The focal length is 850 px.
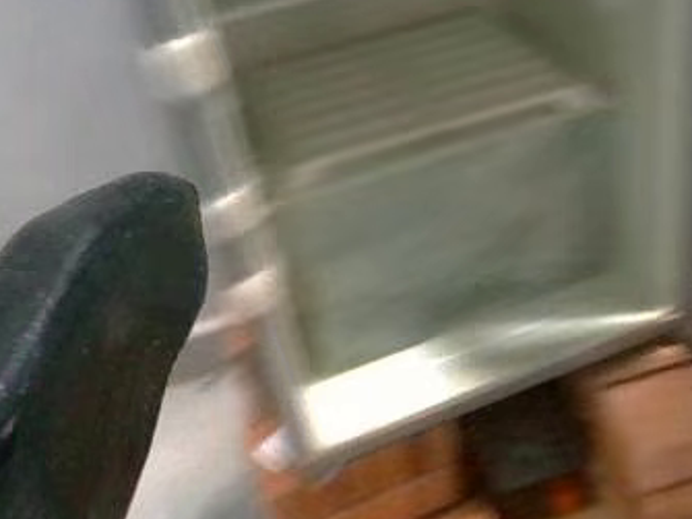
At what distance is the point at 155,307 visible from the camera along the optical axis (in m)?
0.089

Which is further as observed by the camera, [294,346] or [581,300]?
[581,300]

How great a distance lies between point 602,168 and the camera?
0.840 m

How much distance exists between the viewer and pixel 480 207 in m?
0.826

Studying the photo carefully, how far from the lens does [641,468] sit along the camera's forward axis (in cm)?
81.9

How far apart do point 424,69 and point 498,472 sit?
482 mm

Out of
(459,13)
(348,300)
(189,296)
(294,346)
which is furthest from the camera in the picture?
(459,13)

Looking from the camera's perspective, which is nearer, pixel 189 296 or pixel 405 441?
pixel 189 296

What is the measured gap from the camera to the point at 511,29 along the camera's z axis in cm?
90.1

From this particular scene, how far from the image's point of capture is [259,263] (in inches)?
26.19

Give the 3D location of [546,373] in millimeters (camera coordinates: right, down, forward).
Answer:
(202, 114, 843)

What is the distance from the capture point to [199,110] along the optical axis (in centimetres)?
58.2

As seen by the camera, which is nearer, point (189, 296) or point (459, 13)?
point (189, 296)

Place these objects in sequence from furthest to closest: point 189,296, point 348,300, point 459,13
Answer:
point 459,13
point 348,300
point 189,296

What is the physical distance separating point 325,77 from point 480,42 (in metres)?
0.176

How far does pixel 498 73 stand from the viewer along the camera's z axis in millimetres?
825

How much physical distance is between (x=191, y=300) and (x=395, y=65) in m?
0.802

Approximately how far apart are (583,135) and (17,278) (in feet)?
2.605

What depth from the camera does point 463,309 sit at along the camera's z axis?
2.892 feet

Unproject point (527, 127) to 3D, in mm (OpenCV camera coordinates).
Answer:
(175, -128, 785)

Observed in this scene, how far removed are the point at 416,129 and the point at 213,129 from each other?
24.3 cm

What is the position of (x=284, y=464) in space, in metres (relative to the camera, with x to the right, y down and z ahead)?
(-0.061, 0.199, 0.845)

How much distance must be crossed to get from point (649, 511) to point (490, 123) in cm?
41.6
